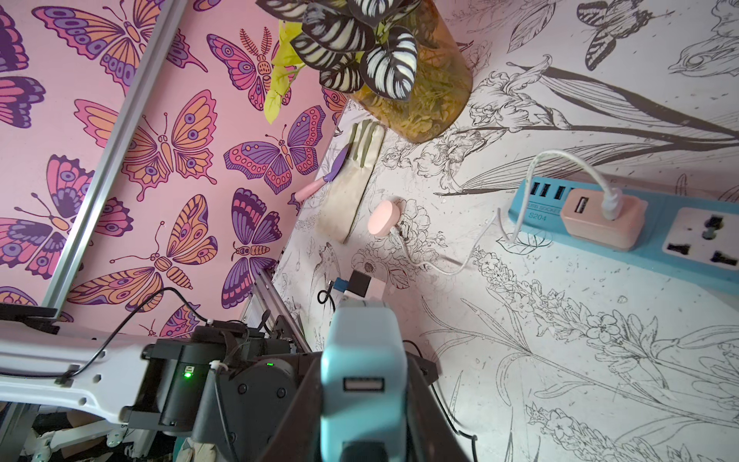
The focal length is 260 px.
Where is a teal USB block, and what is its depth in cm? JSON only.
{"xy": [362, 343], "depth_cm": 7.8}
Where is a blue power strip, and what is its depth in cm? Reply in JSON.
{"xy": [655, 256], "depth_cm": 18.8}
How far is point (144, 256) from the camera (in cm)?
61.3
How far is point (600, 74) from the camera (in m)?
0.277
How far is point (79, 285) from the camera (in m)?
0.565
